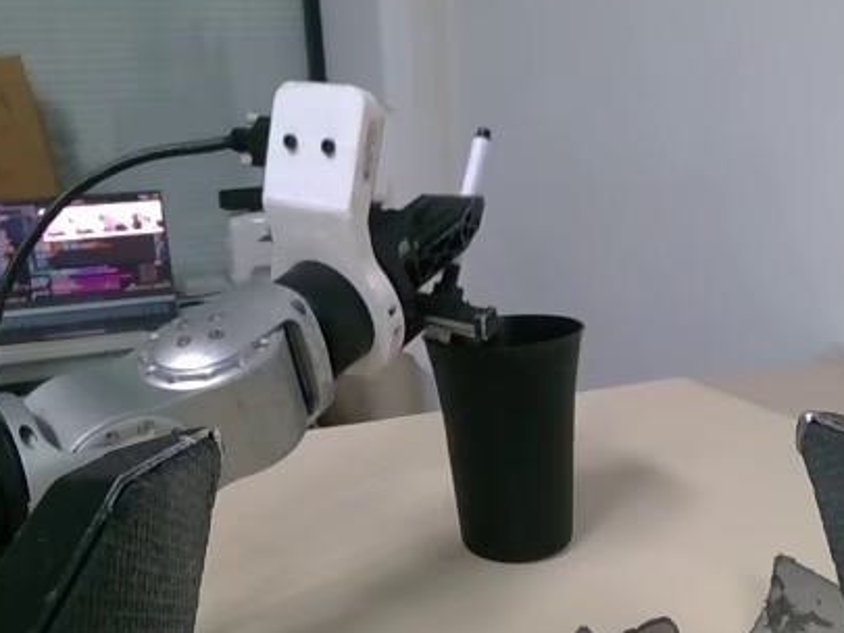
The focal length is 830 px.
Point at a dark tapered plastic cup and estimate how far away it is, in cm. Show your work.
Location: (501, 469)
Edges: (446, 434), (573, 441)
Size in pixels = sqrt((573 - 446)**2 + (441 - 434)**2) = 127 px
Physical size ~ 6.6 cm
Depth = focal length * physical size / size in pixels = 830 * 6.6 / 127 = 43.1 cm
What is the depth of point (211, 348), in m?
0.276
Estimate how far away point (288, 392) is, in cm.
29.0
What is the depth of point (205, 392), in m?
0.266
